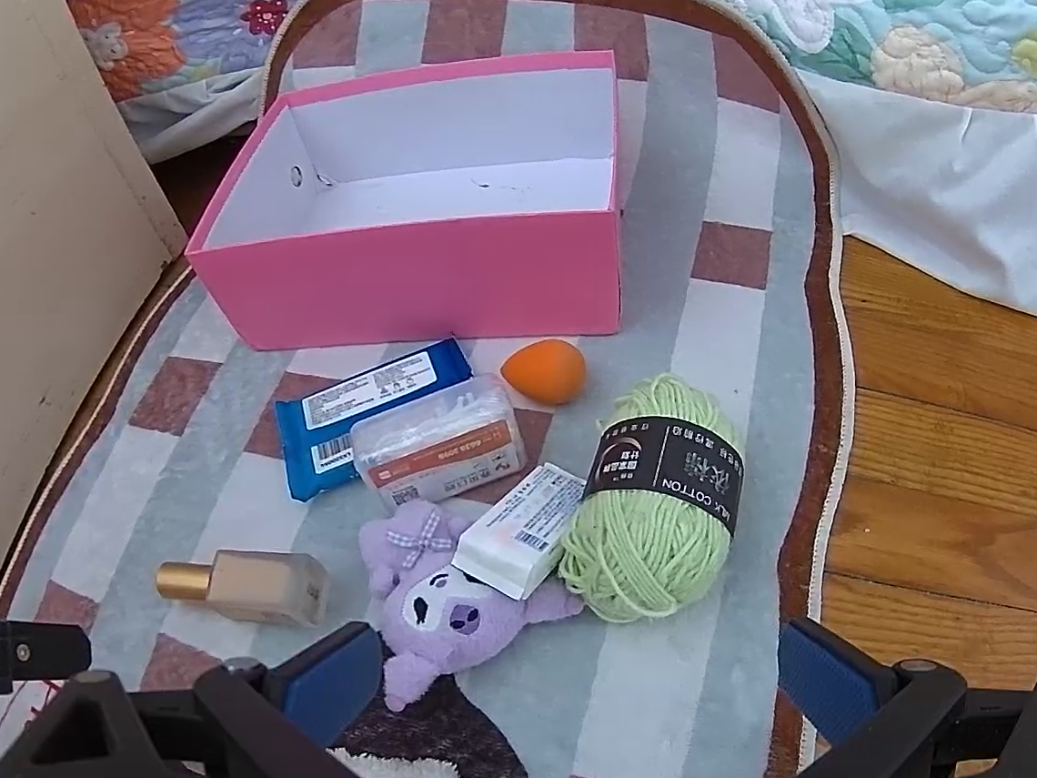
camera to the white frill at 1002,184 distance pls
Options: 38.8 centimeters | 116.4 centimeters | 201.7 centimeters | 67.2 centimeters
38.8 centimeters

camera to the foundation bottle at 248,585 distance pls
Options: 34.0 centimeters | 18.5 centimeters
34.0 centimeters

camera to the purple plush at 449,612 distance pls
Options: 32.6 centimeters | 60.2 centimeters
32.6 centimeters

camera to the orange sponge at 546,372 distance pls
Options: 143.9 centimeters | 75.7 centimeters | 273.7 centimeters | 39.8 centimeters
39.8 centimeters

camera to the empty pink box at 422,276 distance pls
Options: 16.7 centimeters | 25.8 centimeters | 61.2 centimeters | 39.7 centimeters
39.7 centimeters

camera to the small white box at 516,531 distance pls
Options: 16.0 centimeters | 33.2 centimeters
33.2 centimeters

